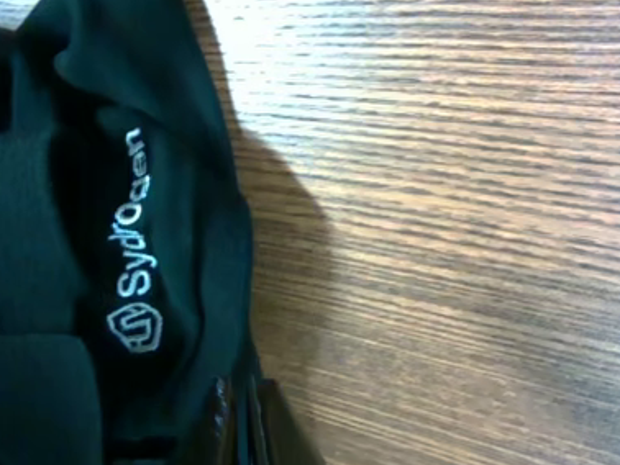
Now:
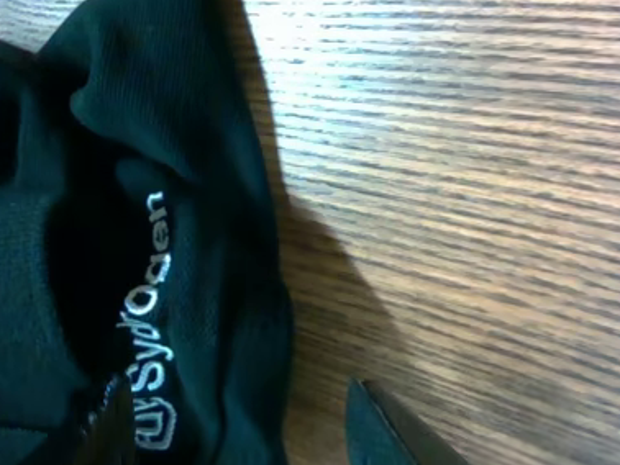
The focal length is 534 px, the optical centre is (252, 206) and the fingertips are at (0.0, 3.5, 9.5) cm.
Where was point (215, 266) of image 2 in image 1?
[186, 182]
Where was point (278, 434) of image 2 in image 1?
[246, 318]
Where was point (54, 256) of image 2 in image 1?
[56, 178]
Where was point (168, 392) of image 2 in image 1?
[154, 296]
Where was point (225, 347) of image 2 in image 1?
[199, 247]
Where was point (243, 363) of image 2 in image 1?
[214, 261]
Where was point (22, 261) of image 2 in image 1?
[30, 182]
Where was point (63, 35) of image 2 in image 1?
[43, 8]
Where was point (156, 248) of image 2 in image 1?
[137, 174]
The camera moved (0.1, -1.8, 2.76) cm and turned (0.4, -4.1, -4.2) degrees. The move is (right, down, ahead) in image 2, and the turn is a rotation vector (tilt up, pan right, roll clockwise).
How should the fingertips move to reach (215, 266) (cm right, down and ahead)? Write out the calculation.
Same point in image 1: (186, 182)
Lens distortion: small
Corrected for the turn = (186, 182) rotated by (-0.4, 4.1, 4.2) degrees = (226, 183)
Shift in y = 183 - 266 = -83 px
Pixels from centre = 183 - 206 = -23 px
Depth = (focal length * move down - pixels from centre * move ahead) / shift = (534 * (-1.8) - (-23) * 2.76) / (-83) = (-961.2 - (-63.48)) / (-83) = -897.72 / (-83) = 10.8 cm
Right of the camera = (x - centre x) * depth / focal length = (215 - 252) * 10.8 / 534 = -0.7 cm
Down from the camera = (y - centre y) * depth / focal length = (266 - 206) * 10.8 / 534 = 1.2 cm
Offset = (right, down, depth) - fingertips = (-0.7, 1.2, 10.8) - (0.0, 3.5, 9.5) = (-0.7, -2.3, 1.3) cm
Would closing now pinch that exact spot? no
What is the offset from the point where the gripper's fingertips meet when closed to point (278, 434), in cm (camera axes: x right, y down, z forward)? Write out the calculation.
Same point in image 1: (246, 318)
Lens distortion: small
Corrected for the turn = (246, 318) rotated by (-0.4, 4.1, 4.2) degrees = (276, 323)
Shift in y = 323 - 434 = -111 px
Pixels from centre = 323 - 206 = 117 px
Depth = (focal length * move down - pixels from centre * move ahead) / shift = (534 * (-1.8) - 117 * 2.76) / (-111) = (-961.2 - 322.92) / (-111) = -1284.12 / (-111) = 11.6 cm
Right of the camera = (x - centre x) * depth / focal length = (278 - 252) * 11.6 / 534 = 0.6 cm
Down from the camera = (y - centre y) * depth / focal length = (434 - 206) * 11.6 / 534 = 5.0 cm
Offset = (right, down, depth) - fingertips = (0.6, 5.0, 11.6) - (0.0, 3.5, 9.5) = (0.6, 1.5, 2.1) cm
Would closing now pinch that exact spot? no
